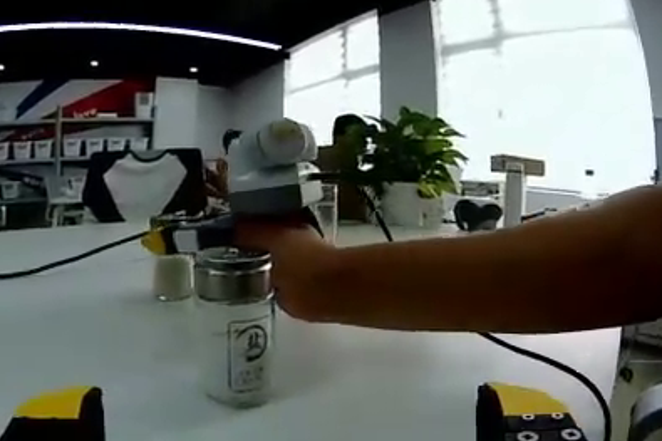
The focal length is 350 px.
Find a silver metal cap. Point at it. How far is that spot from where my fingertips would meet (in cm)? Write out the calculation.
Where the fingertips would meet: pixel (286, 372), depth: about 12.4 cm
Silver metal cap: pixel (232, 275), depth: about 17.6 cm
Ahead = object depth - fingertip depth = 17.6 - 12.4 = 5.2 cm
Right of the fingertips: about -2.8 cm
Down from the fingertips: about -3.0 cm
Total distance = sqrt(ahead^2 + right^2 + down^2) = sqrt(5.2^2 + (-2.8)^2 + (-3.0)^2) = 6.6 cm
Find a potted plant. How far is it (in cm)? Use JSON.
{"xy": [409, 158], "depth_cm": 97.2}
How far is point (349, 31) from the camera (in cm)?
331.0
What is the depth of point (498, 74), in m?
2.09
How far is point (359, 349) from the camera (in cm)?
26.2
